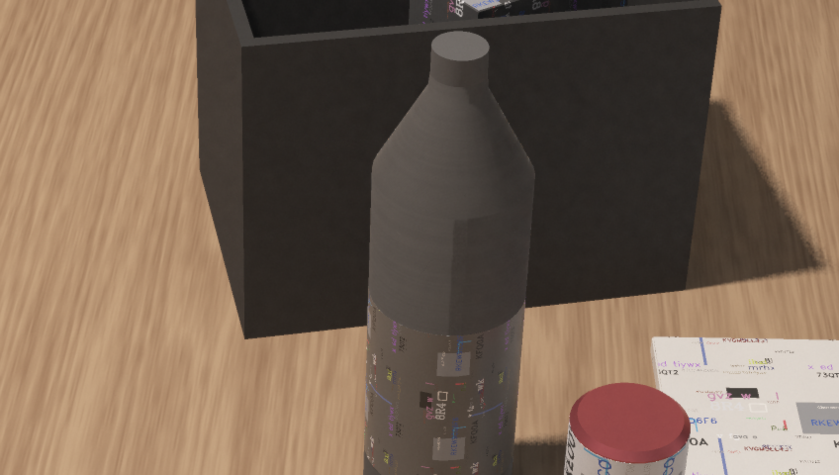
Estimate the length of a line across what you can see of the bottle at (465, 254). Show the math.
Real size: about 8.7 cm
Endpoints: (369, 251), (528, 256)
Size in pixels = sqrt((528 - 369)^2 + (256 - 251)^2) = 159 px
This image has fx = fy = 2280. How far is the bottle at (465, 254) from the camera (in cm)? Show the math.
Distance from the camera = focal length * real size / size in pixels = 2280 * 8.7 / 159 = 124.8 cm
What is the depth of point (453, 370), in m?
1.250
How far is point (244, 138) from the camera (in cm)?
138.6
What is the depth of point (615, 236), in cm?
149.6
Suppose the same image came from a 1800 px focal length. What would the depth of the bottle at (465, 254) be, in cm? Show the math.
Distance from the camera = focal length * real size / size in pixels = 1800 * 8.7 / 159 = 98.5 cm
